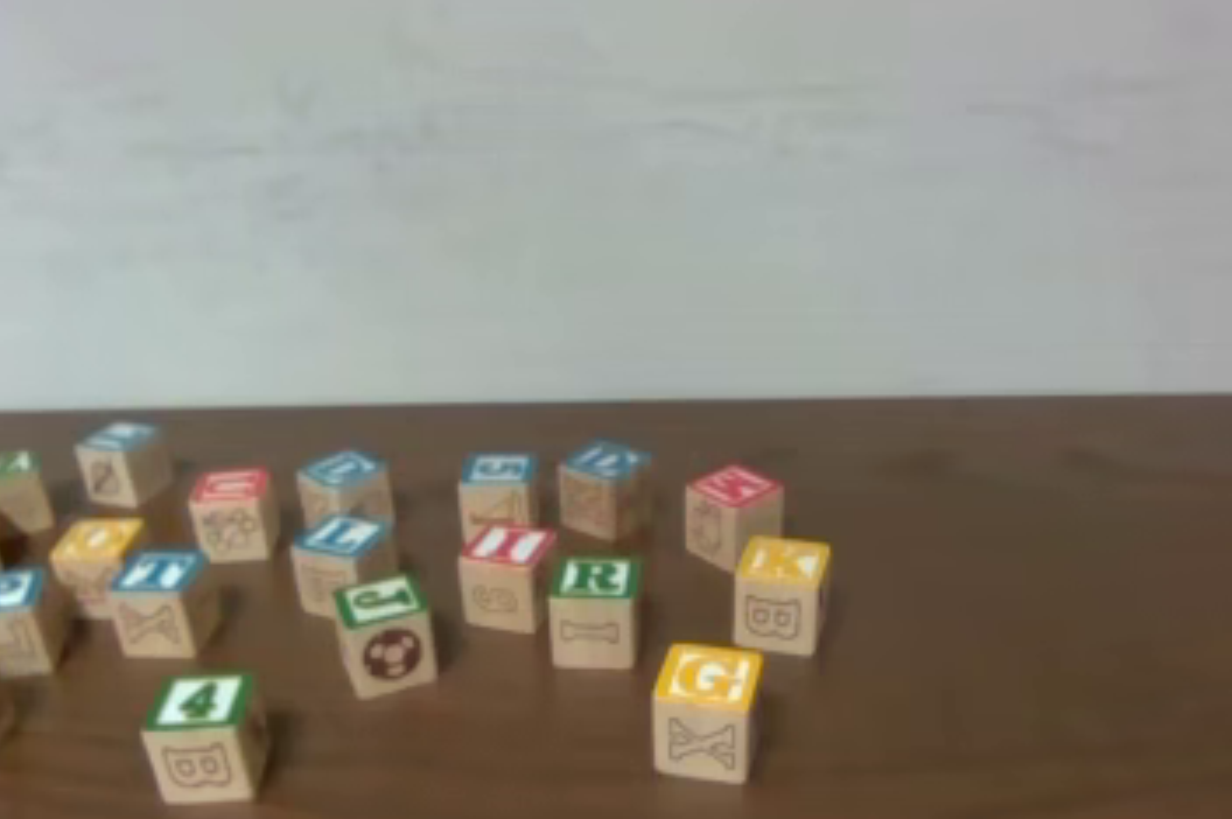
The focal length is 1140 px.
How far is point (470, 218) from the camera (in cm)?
58.2
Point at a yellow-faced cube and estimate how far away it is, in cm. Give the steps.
Pixel: (708, 677)
Edge pixels: (698, 780), (710, 647)
Size in the image = sqrt((710 - 698)^2 + (780 - 647)^2) = 134 px
Real size: about 4.1 cm
Depth = focal length * real size / size in the image = 1140 * 4.1 / 134 = 34.9 cm
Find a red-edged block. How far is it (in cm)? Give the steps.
Pixel: (498, 561)
Edge pixels: (496, 628), (511, 525)
Size in the image = sqrt((511 - 496)^2 + (628 - 525)^2) = 104 px
Real size: about 4.0 cm
Depth = focal length * real size / size in the image = 1140 * 4.0 / 104 = 43.8 cm
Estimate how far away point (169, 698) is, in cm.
36.1
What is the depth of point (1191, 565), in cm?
44.5
